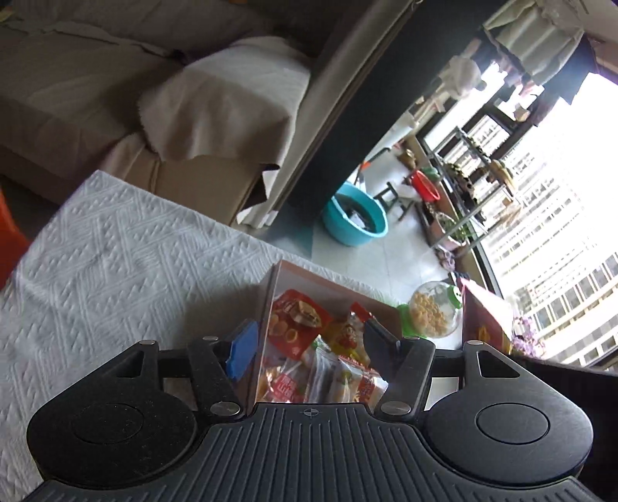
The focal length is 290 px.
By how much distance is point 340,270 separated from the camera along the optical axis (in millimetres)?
1345

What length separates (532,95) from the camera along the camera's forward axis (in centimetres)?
166.1

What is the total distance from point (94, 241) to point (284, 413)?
0.351 metres

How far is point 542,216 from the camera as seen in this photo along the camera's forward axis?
1638 millimetres

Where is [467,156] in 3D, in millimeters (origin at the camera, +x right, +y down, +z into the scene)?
(1537, -964, 2413)

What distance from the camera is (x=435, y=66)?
81.7 cm

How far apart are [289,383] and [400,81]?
39.06 inches

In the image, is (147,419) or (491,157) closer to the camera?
(147,419)

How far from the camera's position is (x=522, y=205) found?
167.5 centimetres

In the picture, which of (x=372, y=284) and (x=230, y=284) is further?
(x=372, y=284)

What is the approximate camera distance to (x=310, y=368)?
0.299 metres

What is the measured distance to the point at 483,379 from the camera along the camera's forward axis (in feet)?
0.218

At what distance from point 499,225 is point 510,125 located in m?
1.123

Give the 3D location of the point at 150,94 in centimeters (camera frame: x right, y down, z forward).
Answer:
(-32.3, -32.5, 45.0)

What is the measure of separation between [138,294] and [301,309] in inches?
7.66

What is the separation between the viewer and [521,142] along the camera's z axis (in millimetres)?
1917

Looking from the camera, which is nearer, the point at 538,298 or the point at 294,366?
the point at 294,366

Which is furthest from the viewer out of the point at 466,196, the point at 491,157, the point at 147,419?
the point at 491,157

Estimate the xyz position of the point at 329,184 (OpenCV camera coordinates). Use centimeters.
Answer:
(8.5, -31.4, 124.2)

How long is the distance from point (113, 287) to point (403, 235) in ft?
6.200

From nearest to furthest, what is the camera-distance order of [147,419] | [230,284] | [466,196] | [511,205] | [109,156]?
[147,419]
[230,284]
[109,156]
[511,205]
[466,196]

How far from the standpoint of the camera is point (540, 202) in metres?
1.670

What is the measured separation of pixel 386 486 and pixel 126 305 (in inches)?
12.67
